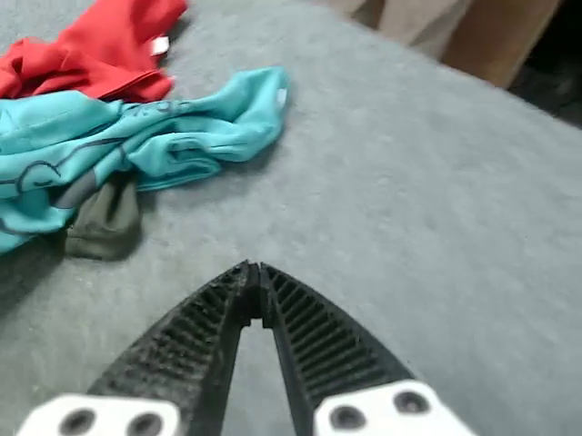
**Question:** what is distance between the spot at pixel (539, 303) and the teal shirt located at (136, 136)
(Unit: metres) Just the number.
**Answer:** 0.284

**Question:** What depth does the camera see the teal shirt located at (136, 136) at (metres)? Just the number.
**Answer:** 0.279

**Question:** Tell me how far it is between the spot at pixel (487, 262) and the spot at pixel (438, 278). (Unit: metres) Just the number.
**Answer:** 0.036

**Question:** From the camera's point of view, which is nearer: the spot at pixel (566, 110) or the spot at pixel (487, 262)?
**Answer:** spot at pixel (487, 262)

